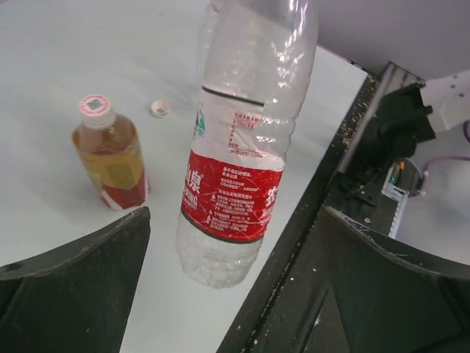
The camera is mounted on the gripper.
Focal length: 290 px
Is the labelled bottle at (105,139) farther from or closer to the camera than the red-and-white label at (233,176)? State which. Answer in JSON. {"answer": "farther"}
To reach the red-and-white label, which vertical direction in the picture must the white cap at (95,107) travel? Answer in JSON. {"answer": "down"}
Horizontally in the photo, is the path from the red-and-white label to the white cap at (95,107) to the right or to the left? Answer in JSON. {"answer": "left"}
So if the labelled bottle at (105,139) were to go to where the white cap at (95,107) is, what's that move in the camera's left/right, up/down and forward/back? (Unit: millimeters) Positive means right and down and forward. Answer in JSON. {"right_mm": 0, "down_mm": -28, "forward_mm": -20}
